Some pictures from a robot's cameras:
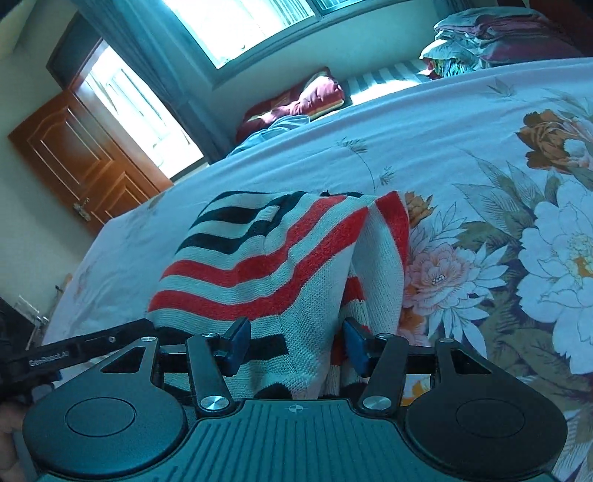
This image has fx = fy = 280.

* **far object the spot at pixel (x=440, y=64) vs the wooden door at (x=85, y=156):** wooden door at (x=85, y=156)
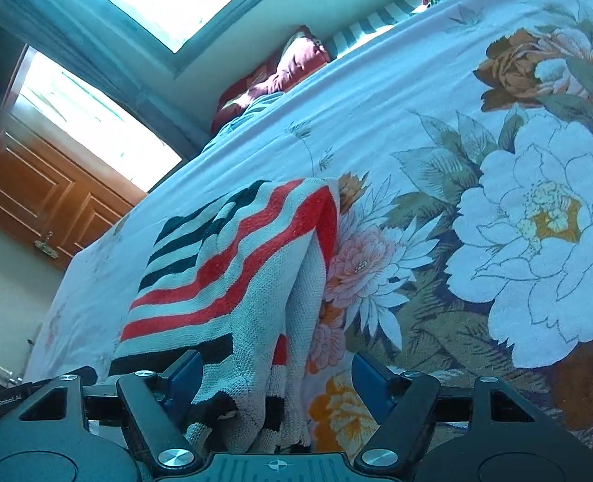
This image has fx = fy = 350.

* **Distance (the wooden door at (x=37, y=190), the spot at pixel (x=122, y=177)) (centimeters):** 78
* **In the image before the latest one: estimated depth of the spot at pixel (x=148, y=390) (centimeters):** 6
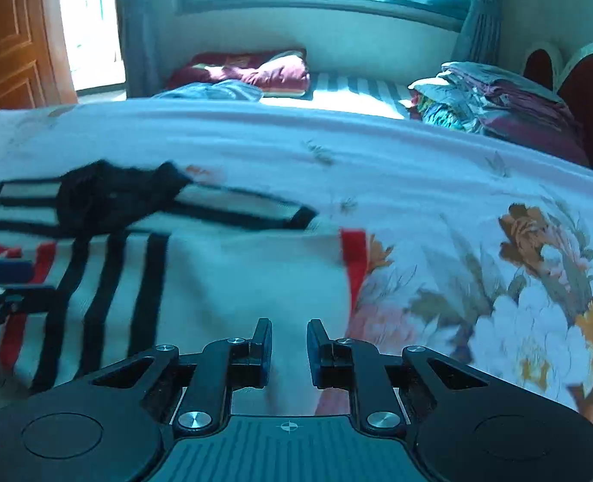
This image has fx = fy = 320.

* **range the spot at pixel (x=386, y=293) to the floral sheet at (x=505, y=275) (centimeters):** 12
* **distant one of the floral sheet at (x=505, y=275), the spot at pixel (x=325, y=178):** spot at pixel (x=325, y=178)
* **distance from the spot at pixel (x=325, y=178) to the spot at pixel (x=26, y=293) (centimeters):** 29
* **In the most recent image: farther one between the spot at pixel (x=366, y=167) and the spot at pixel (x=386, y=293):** spot at pixel (x=366, y=167)
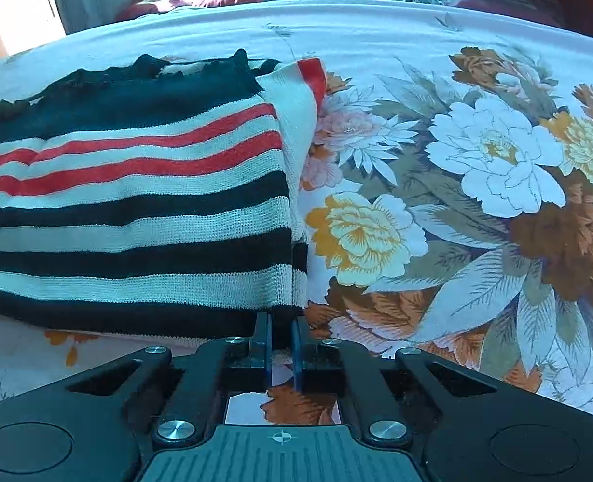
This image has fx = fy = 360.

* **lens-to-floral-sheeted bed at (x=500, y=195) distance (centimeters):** 21
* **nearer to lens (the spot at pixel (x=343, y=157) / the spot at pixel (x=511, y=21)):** spot at pixel (x=343, y=157)
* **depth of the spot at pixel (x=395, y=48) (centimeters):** 35
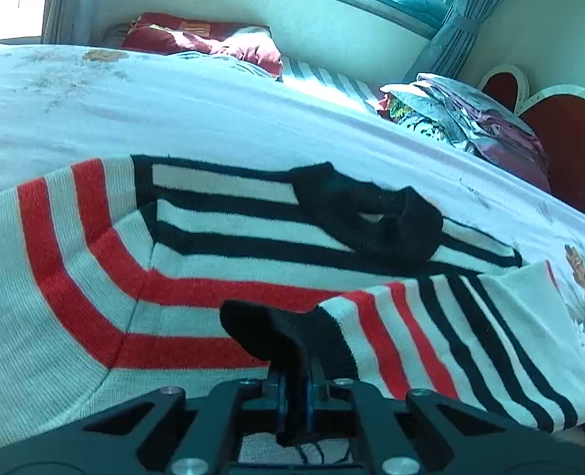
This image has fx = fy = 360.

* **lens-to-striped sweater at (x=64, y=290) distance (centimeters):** 16
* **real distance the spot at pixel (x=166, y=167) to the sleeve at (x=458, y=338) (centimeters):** 25
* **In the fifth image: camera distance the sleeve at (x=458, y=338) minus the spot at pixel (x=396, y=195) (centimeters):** -11
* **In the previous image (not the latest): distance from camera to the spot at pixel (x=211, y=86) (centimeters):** 28
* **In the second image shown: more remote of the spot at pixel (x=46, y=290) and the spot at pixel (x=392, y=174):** spot at pixel (x=46, y=290)
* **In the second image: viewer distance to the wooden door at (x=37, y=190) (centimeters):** 198
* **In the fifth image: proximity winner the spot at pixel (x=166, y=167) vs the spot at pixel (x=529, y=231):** spot at pixel (x=166, y=167)
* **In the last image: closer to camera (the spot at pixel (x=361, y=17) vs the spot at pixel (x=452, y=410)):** spot at pixel (x=452, y=410)
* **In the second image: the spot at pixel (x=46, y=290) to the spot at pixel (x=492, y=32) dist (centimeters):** 261
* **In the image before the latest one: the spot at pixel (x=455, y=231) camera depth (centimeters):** 20
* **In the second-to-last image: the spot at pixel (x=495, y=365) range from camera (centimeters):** 15
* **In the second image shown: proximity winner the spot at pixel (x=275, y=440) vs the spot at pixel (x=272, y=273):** spot at pixel (x=275, y=440)
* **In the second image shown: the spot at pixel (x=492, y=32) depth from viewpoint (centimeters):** 25
